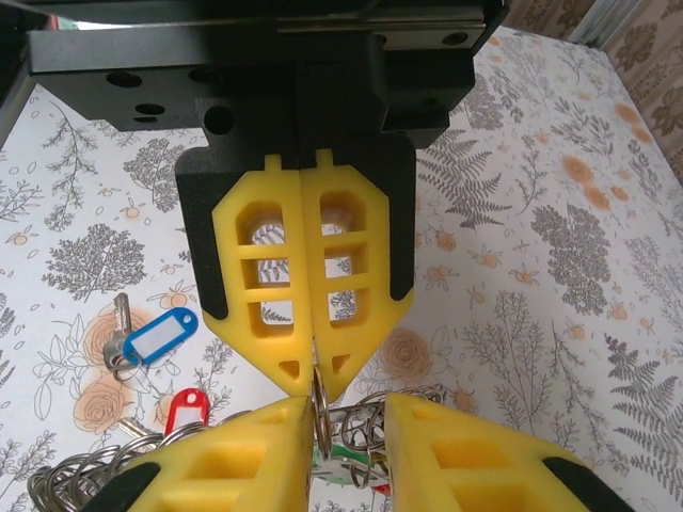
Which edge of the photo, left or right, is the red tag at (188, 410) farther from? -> right
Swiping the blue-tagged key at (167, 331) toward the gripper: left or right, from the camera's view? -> right
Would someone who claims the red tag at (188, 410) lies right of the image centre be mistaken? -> yes
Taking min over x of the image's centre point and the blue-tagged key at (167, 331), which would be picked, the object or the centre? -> the object
